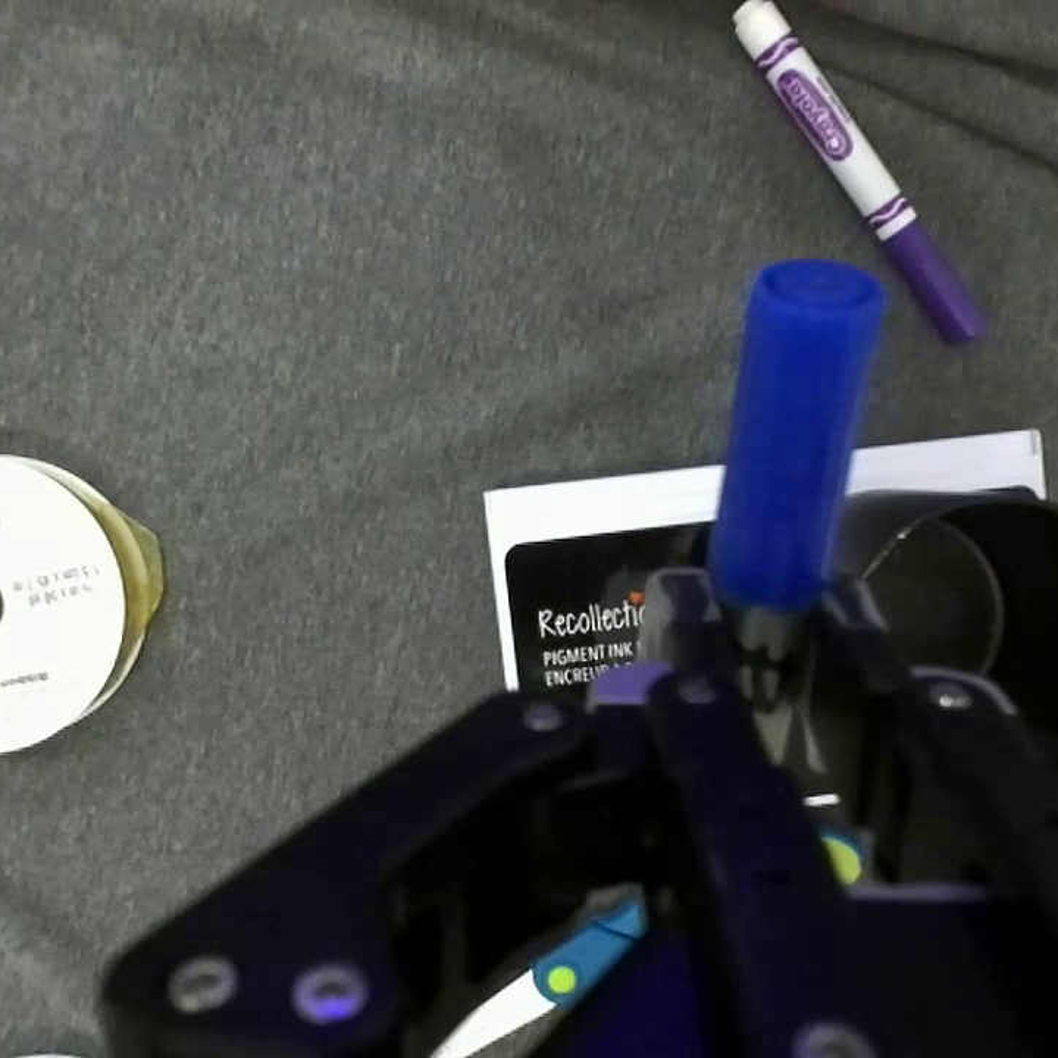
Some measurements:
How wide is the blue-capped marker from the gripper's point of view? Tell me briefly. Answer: To grasp the blue-capped marker, the gripper must open about 1.7 centimeters.
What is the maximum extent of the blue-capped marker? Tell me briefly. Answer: Physically, the blue-capped marker is about 5.1 centimeters in length.
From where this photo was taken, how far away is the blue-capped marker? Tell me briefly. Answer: The blue-capped marker sits 14.7 centimeters from the camera.
